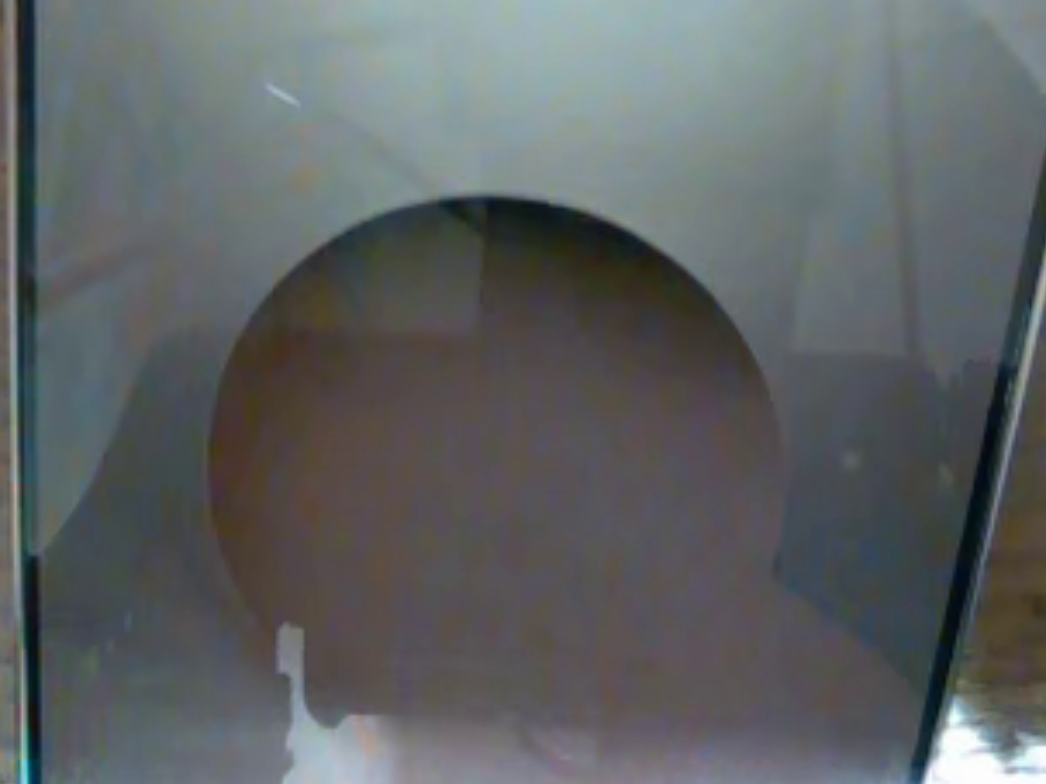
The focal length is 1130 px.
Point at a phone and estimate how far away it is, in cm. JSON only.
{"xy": [554, 77], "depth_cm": 8.0}
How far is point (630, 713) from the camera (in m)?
0.096
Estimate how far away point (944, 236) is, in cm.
8.4
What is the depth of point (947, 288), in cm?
8.5
